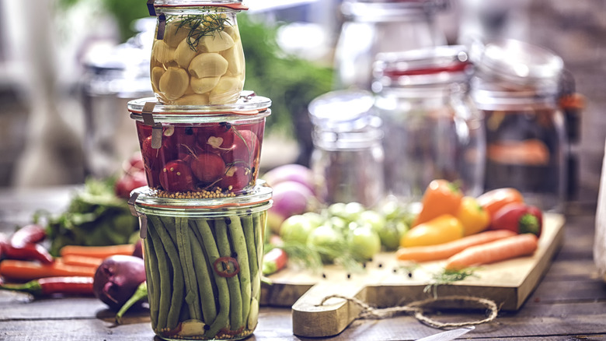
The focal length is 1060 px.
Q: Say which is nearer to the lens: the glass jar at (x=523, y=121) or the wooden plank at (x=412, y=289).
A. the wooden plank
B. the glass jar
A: A
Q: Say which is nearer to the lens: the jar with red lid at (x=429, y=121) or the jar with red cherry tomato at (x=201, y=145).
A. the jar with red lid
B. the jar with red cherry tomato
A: B
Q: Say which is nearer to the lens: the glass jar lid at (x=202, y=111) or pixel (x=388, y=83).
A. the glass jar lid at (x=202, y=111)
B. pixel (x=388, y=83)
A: A
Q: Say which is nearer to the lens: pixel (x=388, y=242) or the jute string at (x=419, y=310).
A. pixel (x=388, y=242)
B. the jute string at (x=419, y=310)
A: B
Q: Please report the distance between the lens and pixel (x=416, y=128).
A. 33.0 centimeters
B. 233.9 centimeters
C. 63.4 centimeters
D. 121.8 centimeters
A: D
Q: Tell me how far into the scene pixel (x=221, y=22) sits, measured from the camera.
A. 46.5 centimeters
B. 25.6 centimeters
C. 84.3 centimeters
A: C
